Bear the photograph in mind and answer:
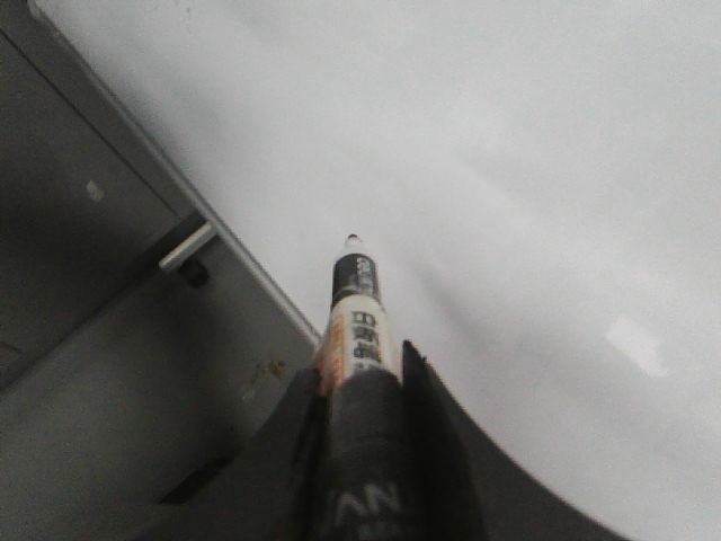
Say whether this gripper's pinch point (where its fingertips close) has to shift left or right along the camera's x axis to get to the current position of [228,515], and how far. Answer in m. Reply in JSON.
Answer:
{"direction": "left", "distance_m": 0.018}

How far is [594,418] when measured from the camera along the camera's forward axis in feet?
0.894

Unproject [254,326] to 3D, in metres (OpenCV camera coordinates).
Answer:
(-0.221, 0.148, 1.191)

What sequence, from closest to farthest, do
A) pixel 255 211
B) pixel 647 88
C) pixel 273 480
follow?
pixel 273 480 → pixel 647 88 → pixel 255 211

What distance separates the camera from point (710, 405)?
226 mm

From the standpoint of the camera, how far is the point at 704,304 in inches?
8.53

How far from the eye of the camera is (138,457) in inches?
43.67

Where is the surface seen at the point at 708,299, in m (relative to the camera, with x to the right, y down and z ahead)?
(0.135, 0.016, 0.215)

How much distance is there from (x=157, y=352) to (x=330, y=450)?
3.969 feet

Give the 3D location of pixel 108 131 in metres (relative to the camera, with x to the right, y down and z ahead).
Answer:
(-0.404, -0.205, 0.909)

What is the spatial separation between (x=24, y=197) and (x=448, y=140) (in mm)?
827

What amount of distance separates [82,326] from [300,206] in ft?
3.243

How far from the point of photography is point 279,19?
1.154 feet

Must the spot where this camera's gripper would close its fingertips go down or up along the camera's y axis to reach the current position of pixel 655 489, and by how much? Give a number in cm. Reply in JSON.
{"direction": "down", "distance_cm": 7.5}

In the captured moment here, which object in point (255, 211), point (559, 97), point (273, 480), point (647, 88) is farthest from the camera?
point (255, 211)

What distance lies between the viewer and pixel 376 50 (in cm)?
30.1

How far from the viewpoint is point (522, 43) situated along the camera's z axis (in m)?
0.240

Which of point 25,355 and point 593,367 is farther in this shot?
point 25,355

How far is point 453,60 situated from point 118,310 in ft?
3.804

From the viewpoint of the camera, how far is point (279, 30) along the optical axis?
1.167 ft

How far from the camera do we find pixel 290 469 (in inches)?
2.99

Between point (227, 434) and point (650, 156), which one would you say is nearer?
point (650, 156)

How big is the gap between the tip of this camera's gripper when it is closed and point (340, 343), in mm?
16

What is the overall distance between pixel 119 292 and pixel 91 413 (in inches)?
10.04

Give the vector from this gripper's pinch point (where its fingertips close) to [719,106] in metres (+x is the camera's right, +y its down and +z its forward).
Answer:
(0.122, -0.084, 0.076)

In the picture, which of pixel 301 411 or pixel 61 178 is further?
pixel 61 178

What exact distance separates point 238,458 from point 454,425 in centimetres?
3.2
